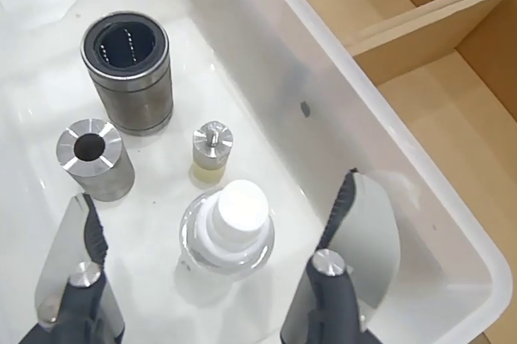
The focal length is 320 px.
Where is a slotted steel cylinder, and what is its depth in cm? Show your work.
Position in the image: (94, 166)
Opposite edges: (75, 181), (121, 138)
Apparent size = √((121 - 75)² + (181 - 138)²) = 63 px
Physical size ≈ 3.5 cm
Distance = focal length × physical size / apparent size = 320 × 3.5 / 63 = 17.8 cm
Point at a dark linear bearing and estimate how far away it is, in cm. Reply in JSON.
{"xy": [126, 71], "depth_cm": 17.8}
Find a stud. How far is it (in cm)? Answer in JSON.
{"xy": [210, 151], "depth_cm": 19.3}
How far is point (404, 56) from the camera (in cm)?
23.8
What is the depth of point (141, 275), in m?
0.21
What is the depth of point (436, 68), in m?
0.28
